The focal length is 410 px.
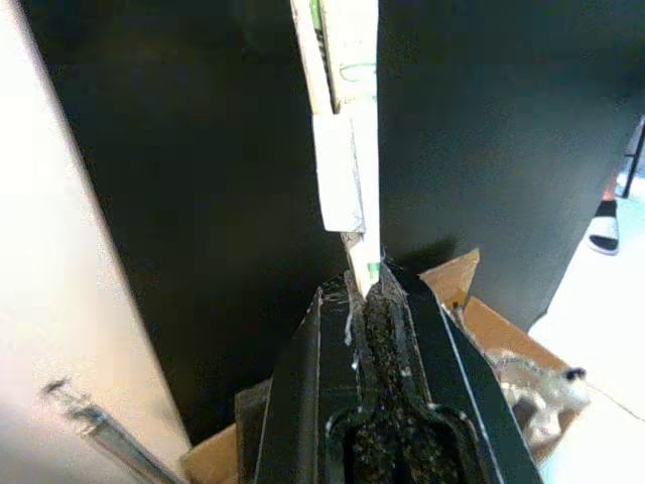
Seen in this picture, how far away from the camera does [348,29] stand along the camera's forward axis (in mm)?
79

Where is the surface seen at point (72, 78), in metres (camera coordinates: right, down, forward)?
(-0.132, -0.085, 0.214)

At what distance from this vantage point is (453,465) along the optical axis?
0.186ft

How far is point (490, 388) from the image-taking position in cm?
6.2

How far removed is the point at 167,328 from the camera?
1.108 feet

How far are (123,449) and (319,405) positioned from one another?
0.33 m

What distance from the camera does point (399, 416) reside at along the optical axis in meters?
0.06

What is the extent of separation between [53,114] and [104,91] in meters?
0.03

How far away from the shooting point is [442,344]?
6.8 centimetres

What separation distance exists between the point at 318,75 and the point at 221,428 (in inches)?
17.68

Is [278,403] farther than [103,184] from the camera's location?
No

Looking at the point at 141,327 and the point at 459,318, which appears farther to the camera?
the point at 459,318

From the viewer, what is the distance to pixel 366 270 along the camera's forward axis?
0.272 ft

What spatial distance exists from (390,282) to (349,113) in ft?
0.11

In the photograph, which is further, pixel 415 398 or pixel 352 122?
pixel 352 122

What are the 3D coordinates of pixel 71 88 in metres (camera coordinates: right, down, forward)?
(-0.134, -0.081, 0.216)

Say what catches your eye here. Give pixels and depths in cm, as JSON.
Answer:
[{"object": "paper", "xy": [347, 122], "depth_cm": 8.1}]

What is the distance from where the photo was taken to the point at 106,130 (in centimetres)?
23.7
